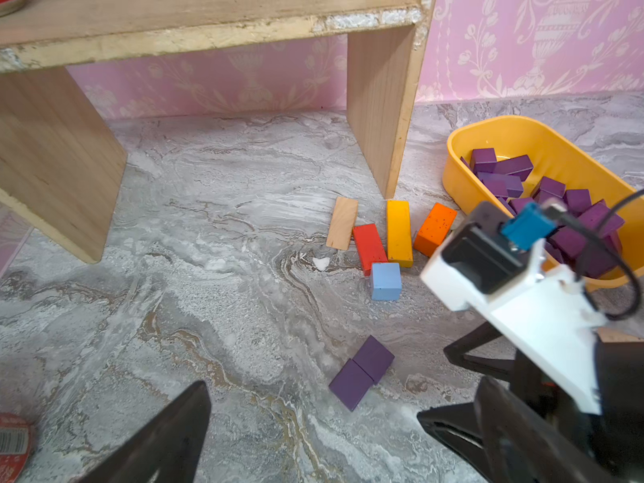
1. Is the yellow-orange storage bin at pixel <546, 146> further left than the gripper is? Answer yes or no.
no
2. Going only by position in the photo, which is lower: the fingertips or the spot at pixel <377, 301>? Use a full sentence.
The fingertips are lower in the photo.
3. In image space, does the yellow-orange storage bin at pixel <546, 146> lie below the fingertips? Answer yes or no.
No.
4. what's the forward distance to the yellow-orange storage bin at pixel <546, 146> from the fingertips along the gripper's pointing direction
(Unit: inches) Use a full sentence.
Moving straight along its axis, the tool tip reaches the level of the yellow-orange storage bin at pixel <546, 146> after 13.2 in.
